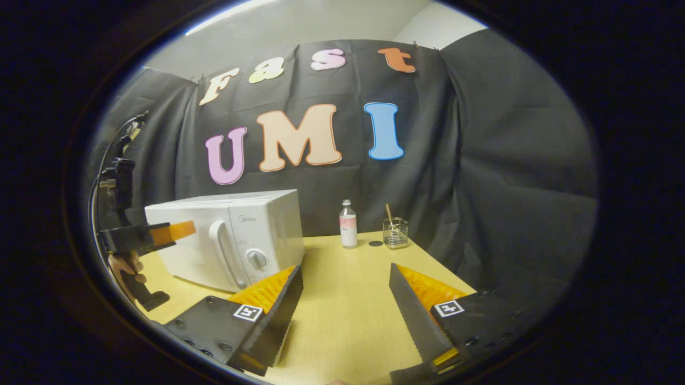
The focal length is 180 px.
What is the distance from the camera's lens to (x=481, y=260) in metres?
0.65

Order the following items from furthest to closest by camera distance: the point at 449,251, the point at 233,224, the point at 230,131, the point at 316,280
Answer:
the point at 449,251 → the point at 230,131 → the point at 316,280 → the point at 233,224

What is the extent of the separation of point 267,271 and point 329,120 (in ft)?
2.17

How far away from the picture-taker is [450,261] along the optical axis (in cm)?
75.5

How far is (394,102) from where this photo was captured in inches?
26.14

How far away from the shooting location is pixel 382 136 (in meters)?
0.68

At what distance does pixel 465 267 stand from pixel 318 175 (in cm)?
98.0

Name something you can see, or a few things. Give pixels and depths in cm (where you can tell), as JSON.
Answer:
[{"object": "glass holder", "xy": [395, 233]}, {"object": "small bottle", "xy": [349, 224], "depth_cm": 57.4}, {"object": "dark disc", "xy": [375, 243], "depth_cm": 60.3}, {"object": "microwave", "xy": [230, 235], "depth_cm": 24.7}, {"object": "table", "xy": [348, 315], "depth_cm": 24.2}]

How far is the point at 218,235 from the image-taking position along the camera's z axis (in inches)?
8.64

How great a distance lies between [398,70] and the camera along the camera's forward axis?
640 mm

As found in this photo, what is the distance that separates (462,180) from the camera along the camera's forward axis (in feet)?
2.36

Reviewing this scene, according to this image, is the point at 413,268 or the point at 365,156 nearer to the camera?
the point at 413,268

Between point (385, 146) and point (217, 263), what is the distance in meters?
0.73

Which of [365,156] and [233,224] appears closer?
[233,224]

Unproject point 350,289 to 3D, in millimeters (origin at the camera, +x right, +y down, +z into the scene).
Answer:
(12, 237, 335)

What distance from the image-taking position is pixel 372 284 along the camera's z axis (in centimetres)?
34.5

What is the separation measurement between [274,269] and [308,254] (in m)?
0.28

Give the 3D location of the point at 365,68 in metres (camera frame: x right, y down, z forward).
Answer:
(0.102, -0.743, 0.637)
